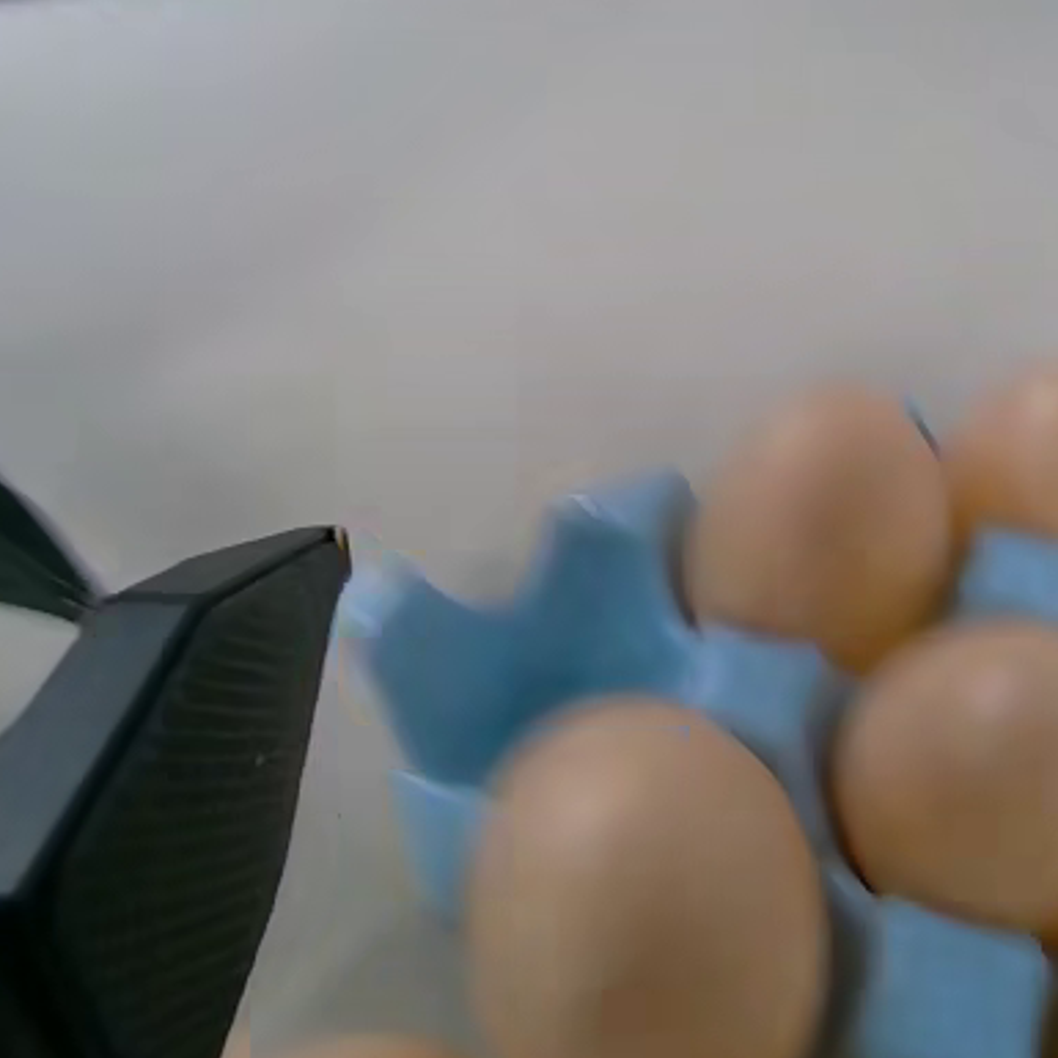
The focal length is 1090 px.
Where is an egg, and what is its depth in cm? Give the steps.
Location: (649, 930)
Edge pixels: (468, 926), (825, 926)
Apparent size = 825 - 468 = 357 px
Real size ≈ 4.3 cm
Depth = focal length × real size / apparent size = 1090 × 4.3 / 357 = 13.1 cm
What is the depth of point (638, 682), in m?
0.171
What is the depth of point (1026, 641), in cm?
14.6
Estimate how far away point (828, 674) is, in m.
0.162
